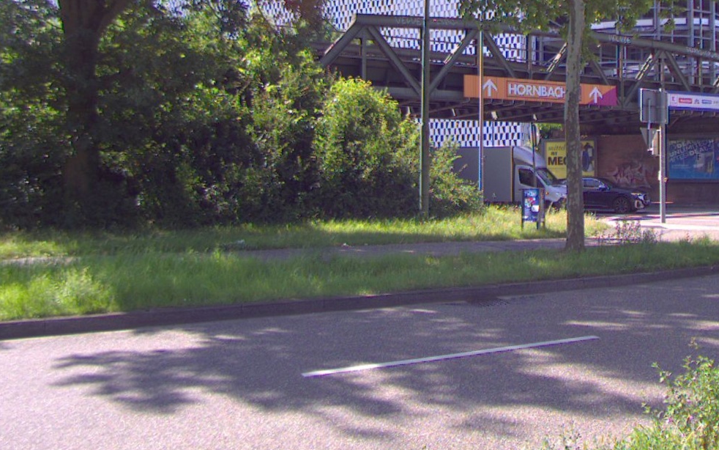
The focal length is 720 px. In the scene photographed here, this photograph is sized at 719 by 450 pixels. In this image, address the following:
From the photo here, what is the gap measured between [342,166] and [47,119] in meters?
7.90

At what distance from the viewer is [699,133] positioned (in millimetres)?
42007

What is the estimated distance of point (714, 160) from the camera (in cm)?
4161

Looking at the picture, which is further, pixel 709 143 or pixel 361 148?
pixel 709 143

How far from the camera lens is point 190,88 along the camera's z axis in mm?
23251

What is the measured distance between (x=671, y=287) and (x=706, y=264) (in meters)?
2.70

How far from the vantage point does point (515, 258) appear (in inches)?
453

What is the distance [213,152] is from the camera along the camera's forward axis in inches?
893

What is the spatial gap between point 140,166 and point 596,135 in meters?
32.9

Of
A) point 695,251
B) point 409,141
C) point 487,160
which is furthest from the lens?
point 487,160

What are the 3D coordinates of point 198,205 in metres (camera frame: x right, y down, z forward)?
(-4.33, -0.55, 20.82)

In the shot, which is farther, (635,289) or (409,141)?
(409,141)

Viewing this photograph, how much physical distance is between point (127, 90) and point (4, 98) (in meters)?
4.46

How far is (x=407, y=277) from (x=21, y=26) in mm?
10989

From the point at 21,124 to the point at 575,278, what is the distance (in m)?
15.1

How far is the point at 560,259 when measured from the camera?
11392 millimetres

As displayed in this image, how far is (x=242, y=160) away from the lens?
22.7 m

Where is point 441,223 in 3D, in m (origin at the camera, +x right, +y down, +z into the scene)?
(2.26, -0.04, 19.75)

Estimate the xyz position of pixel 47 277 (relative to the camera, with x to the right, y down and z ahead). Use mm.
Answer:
(-3592, 558, 9194)

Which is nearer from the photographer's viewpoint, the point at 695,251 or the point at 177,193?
the point at 695,251

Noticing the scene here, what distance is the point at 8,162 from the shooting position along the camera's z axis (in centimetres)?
2010

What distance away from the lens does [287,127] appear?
2295 cm

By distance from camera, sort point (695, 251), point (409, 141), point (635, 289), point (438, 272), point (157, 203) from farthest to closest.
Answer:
point (409, 141), point (157, 203), point (695, 251), point (438, 272), point (635, 289)
